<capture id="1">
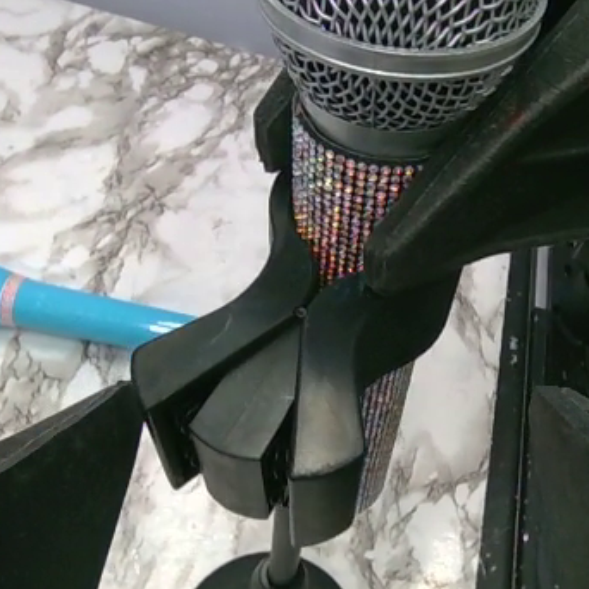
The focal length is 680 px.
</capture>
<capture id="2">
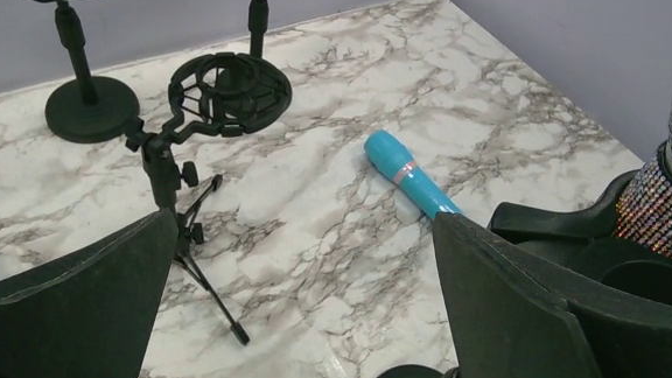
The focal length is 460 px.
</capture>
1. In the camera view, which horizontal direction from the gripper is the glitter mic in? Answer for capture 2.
right
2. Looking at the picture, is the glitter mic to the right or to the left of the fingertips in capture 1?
right
